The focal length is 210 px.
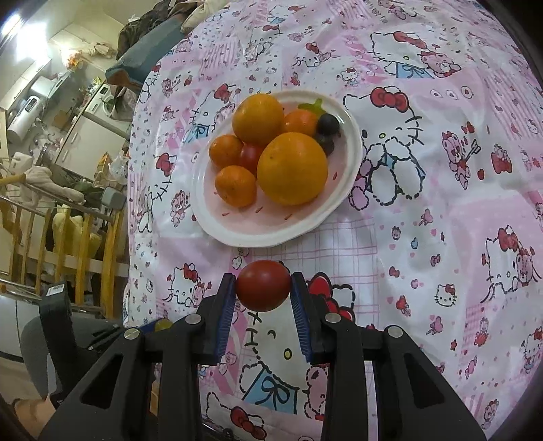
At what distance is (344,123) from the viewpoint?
0.600 ft

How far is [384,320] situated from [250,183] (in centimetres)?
16.9

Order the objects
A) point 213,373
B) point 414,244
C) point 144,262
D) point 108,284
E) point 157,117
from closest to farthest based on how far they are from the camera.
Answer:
point 414,244, point 213,373, point 144,262, point 157,117, point 108,284

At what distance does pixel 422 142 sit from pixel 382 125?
43 millimetres

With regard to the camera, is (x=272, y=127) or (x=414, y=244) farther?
(x=272, y=127)

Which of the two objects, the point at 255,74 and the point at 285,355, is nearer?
the point at 285,355

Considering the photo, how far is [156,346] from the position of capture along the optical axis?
5.9 cm

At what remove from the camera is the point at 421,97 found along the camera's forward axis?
0.146m

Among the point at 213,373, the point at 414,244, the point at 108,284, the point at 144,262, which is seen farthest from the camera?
the point at 108,284

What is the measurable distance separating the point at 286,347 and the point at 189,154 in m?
0.286

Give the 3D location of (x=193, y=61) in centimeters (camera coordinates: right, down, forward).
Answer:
(-18.4, -39.2, 38.1)

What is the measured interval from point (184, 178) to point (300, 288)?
0.247 meters

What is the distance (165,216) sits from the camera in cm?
26.5

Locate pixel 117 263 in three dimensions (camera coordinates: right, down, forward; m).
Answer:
(-1.068, 0.291, 1.155)

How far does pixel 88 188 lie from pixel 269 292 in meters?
2.438

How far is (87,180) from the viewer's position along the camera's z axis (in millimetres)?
1569

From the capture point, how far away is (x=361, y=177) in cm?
17.3

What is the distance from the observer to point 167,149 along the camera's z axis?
0.311 metres

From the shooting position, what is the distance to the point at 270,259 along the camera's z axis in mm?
195

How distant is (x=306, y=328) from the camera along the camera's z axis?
7.2cm

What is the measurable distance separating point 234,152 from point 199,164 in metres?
0.058

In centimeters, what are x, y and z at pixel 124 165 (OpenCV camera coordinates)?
(-134.8, -52.2, 155.2)

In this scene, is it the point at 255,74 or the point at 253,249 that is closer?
the point at 253,249
